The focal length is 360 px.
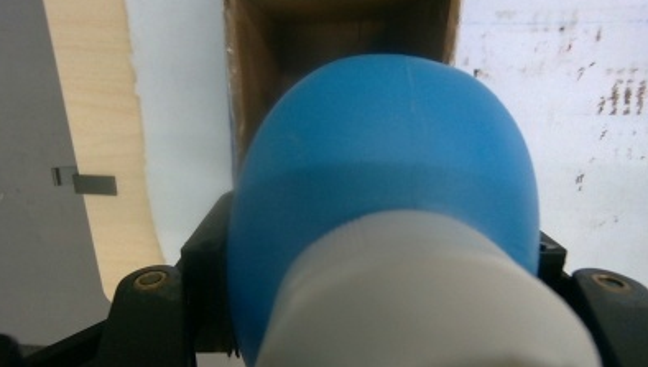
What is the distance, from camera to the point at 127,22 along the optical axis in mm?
320

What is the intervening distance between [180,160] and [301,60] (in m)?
0.153

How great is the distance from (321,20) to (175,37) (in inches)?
5.23

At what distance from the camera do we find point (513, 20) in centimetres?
30.3

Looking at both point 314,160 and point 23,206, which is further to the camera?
point 23,206

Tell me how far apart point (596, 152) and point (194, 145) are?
1.238 ft

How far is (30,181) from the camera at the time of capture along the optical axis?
1049 millimetres

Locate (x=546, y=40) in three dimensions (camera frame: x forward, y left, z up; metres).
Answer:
(0.307, -0.190, 0.122)

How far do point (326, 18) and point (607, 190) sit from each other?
1.010ft

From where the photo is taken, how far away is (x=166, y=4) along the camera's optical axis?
308 mm

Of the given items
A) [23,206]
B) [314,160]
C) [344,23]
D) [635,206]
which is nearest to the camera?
[314,160]

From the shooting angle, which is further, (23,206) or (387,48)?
(23,206)

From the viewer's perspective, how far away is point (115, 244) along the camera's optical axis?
39.0 centimetres

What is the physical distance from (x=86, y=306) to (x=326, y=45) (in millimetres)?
1304

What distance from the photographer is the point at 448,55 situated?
15.8cm

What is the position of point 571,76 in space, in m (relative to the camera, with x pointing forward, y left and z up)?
(0.315, -0.217, 0.094)

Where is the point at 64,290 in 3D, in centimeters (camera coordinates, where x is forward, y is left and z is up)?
(116.2, 86.4, -35.7)

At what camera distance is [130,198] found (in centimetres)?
37.3

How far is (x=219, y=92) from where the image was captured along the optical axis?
12.88 inches

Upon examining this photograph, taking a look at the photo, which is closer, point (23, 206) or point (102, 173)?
point (102, 173)

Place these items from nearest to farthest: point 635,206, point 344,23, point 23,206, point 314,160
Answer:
point 314,160 → point 344,23 → point 635,206 → point 23,206

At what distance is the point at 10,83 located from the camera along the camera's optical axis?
38.14 inches

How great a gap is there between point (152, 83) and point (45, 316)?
4.281 ft
